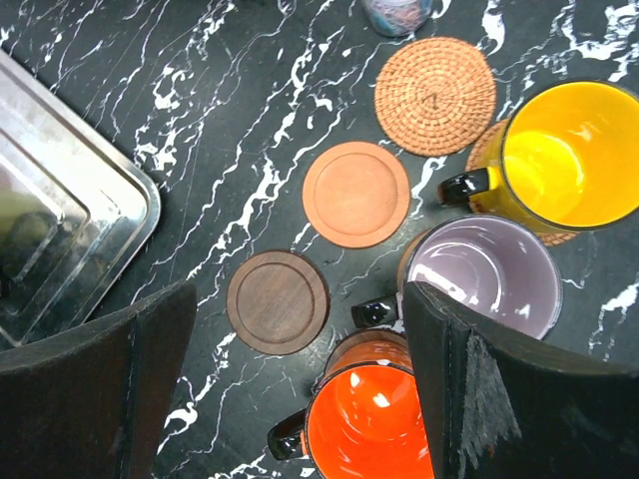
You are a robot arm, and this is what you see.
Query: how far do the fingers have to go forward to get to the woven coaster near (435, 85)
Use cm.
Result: Close to 22.0 cm.
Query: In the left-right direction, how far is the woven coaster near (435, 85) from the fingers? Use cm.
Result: My estimate is 10.7 cm right.
